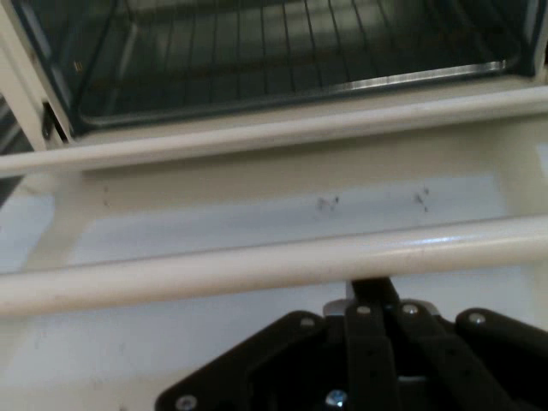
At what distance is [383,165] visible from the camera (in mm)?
434

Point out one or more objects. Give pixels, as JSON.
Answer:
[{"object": "handle bar", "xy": [256, 267]}, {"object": "door glass", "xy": [282, 215]}]

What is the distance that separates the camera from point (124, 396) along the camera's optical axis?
32.2 cm

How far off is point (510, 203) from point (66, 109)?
1.136 feet

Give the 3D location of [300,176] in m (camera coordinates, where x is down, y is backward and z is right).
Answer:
(-0.024, -0.441, 0.022)

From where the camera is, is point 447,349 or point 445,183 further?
point 445,183

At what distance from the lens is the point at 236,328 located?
0.342 meters

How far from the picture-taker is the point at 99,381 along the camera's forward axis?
331 millimetres

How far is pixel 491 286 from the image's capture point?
334mm

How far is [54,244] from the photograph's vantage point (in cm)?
43.0

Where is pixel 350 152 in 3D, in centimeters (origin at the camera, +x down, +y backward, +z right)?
(-4.6, -45.3, 6.7)

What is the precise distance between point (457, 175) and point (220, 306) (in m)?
0.210

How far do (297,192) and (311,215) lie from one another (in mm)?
30

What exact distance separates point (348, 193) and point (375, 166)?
39 mm

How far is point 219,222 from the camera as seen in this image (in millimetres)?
418

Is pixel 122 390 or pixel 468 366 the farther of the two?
pixel 122 390

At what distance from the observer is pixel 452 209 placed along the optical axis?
385 millimetres
